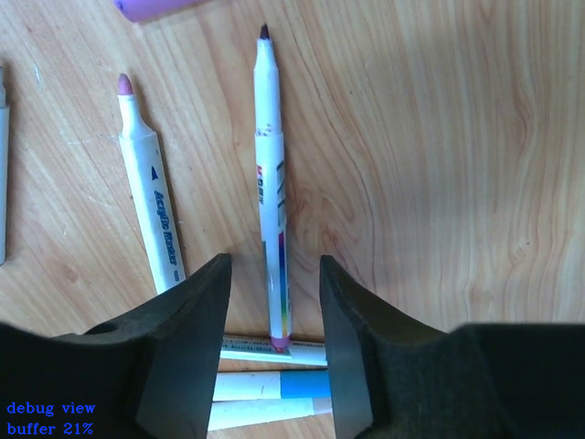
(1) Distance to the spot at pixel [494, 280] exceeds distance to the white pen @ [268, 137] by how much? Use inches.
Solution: ~1.6 inches
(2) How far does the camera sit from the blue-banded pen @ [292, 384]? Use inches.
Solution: ~7.1 inches
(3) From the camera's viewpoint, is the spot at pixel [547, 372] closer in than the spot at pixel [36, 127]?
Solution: Yep
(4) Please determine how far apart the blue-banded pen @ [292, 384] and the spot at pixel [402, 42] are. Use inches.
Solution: ~6.3 inches
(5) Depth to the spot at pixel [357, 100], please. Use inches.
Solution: ~4.9 inches
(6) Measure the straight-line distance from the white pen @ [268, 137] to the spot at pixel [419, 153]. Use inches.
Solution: ~2.3 inches
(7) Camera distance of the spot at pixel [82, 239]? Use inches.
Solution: ~5.7 inches
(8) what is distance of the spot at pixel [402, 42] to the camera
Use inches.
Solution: ~4.5 inches
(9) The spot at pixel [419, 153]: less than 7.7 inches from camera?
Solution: Yep
